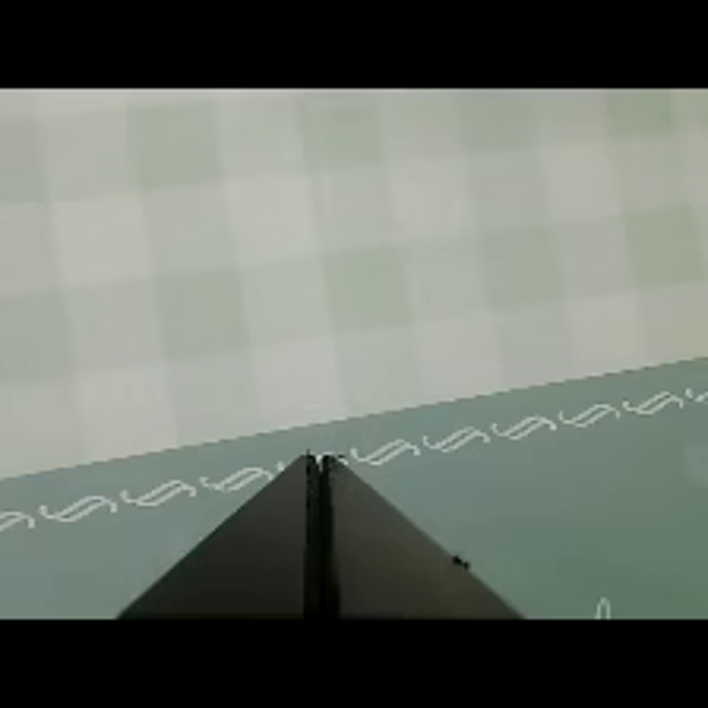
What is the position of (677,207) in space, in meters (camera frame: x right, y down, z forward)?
(0.174, -0.080, 0.381)

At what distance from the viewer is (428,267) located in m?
0.358

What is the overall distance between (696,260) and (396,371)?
0.542 feet

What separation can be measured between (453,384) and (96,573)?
0.180m

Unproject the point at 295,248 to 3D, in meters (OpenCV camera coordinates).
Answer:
(-0.016, -0.054, 0.348)

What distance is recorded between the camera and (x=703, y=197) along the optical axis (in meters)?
0.383

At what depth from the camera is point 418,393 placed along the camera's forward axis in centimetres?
35.3

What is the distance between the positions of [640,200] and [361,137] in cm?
14.3

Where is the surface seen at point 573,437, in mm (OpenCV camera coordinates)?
(117, 34, 363)

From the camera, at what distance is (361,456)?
34.6 cm

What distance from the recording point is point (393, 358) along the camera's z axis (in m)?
0.352

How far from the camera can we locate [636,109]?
0.381 meters

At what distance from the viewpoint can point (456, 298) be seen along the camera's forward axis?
0.359 meters

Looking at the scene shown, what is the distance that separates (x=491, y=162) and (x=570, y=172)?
4.1 cm

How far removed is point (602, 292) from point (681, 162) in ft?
0.265

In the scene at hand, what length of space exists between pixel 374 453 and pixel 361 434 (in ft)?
0.034

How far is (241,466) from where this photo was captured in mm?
338

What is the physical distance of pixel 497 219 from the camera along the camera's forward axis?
1.197 feet
